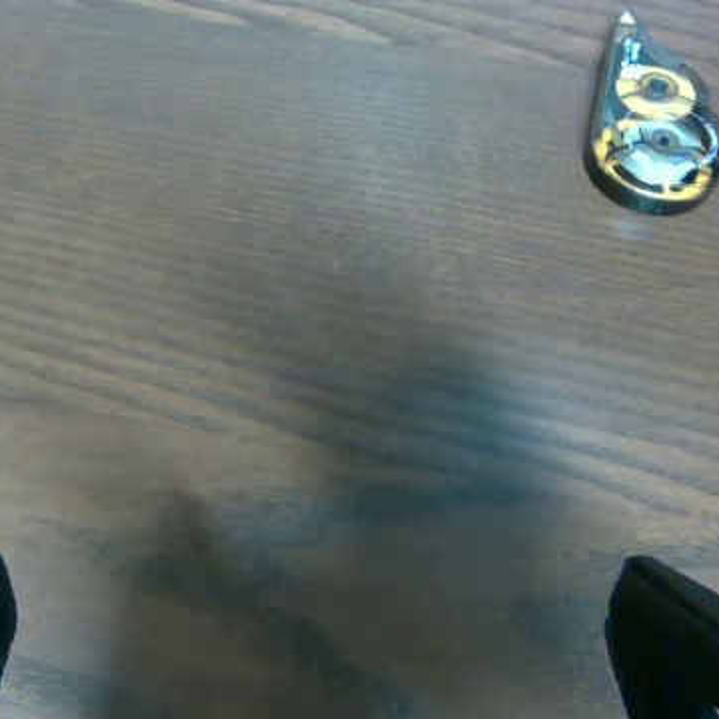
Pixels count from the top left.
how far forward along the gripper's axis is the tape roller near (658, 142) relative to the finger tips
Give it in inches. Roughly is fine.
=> 7 inches
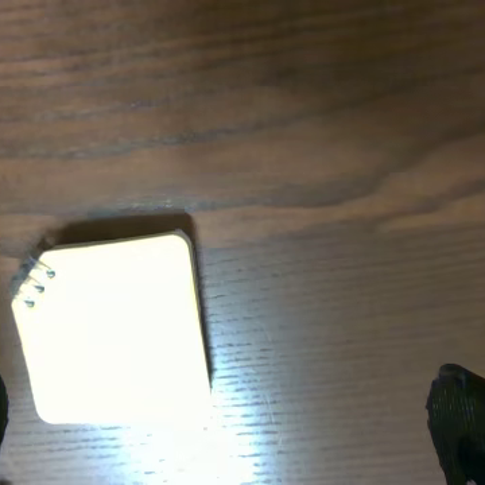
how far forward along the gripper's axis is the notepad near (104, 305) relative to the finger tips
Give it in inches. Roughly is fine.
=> 3 inches
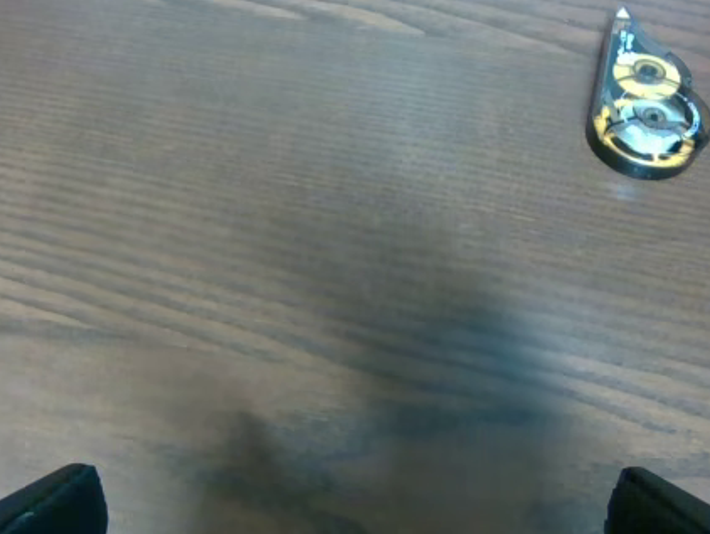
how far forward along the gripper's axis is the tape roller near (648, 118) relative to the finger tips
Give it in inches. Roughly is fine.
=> 6 inches
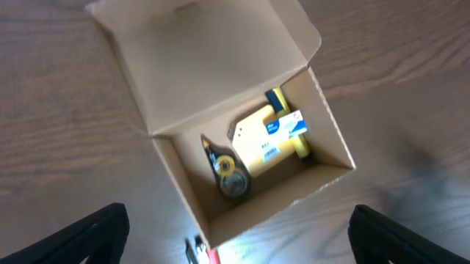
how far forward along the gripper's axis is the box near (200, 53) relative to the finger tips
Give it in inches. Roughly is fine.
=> 8 inches
